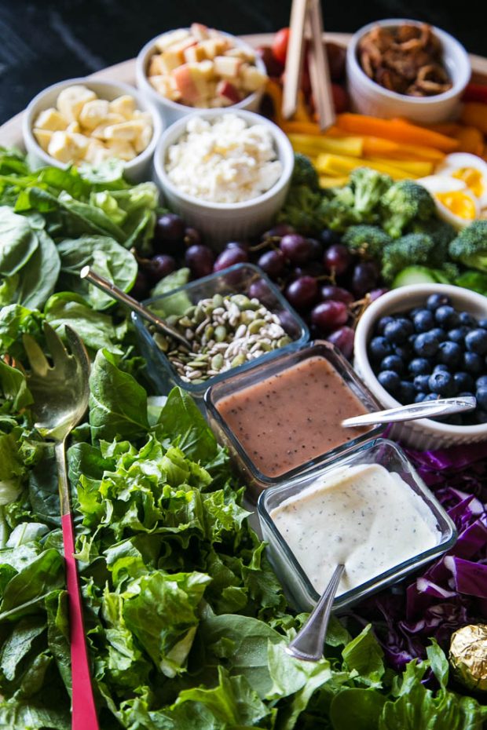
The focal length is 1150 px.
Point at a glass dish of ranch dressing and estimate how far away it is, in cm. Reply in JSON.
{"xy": [353, 525], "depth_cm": 57.1}
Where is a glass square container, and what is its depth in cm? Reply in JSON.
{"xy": [375, 583], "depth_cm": 55.3}
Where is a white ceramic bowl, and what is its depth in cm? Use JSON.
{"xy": [102, 93], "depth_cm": 77.7}
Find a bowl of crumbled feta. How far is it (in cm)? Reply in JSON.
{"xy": [225, 172], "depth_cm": 71.7}
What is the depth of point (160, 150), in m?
0.737
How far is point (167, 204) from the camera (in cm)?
73.7
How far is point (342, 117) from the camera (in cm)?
80.1
